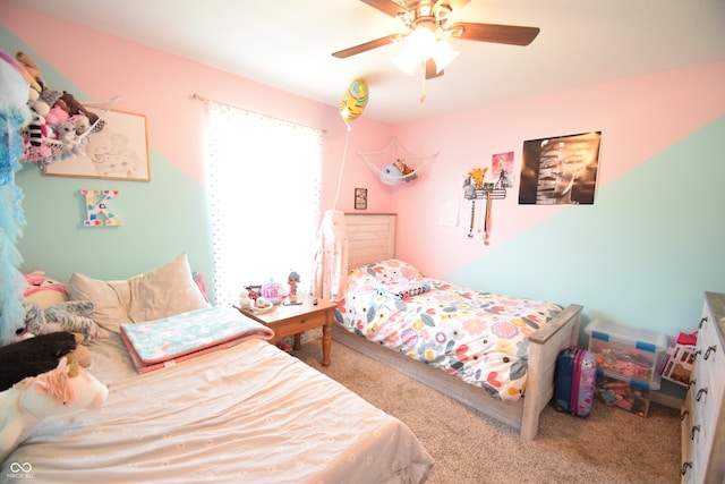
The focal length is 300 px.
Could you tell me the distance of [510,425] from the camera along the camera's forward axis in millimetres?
2092

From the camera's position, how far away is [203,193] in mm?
2512

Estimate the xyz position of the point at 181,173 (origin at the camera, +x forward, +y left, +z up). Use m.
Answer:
(2.39, 1.43, 0.54)

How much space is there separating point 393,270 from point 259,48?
8.19 ft

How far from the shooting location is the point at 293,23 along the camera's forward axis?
1836 mm

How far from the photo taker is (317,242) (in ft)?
10.5

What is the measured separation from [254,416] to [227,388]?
0.85ft

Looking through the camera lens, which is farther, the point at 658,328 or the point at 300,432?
the point at 658,328

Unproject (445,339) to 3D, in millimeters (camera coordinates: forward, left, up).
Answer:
(2340, -642, -752)

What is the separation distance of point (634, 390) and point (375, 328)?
2034 millimetres

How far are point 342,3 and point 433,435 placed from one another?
2649 mm

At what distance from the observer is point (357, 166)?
3682 millimetres

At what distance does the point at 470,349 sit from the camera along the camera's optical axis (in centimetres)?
219

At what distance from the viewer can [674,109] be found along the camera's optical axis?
230 cm

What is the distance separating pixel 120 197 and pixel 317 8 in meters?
1.82

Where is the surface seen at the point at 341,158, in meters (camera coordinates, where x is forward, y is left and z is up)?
(3.49, 0.24, 0.97)

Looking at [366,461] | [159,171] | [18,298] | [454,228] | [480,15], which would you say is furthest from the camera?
[454,228]

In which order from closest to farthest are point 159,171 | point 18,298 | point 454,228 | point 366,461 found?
point 366,461
point 18,298
point 159,171
point 454,228

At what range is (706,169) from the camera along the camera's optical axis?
222 centimetres

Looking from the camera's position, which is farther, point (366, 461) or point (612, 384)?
point (612, 384)

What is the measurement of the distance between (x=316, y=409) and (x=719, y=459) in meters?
1.59

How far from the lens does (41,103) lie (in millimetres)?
1611

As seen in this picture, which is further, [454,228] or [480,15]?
[454,228]
